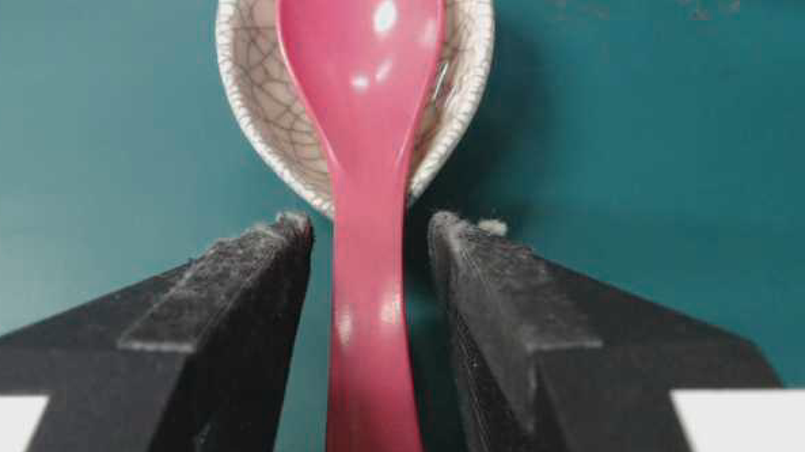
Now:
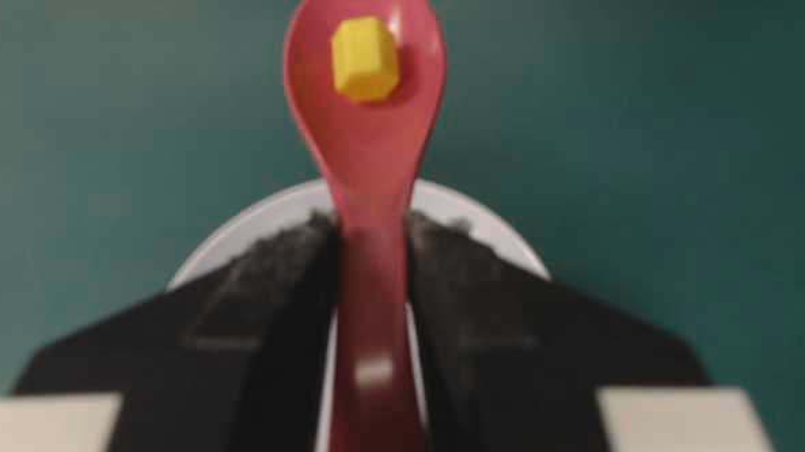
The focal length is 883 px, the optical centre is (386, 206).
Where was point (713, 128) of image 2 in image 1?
out of view
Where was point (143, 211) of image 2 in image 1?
out of view
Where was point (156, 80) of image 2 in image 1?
out of view
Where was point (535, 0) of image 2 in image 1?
out of view
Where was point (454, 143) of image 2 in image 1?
out of view
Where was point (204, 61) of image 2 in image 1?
out of view
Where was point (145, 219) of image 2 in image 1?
out of view
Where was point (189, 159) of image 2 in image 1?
out of view
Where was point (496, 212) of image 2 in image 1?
out of view
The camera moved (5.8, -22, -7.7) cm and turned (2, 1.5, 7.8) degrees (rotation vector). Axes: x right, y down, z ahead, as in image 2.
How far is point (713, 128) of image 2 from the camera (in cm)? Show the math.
Same point in image 1: out of view, so can't triangulate
Depth: about 42.4 cm
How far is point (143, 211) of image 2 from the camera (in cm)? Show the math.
Same point in image 1: out of view, so can't triangulate
Depth: about 43.7 cm
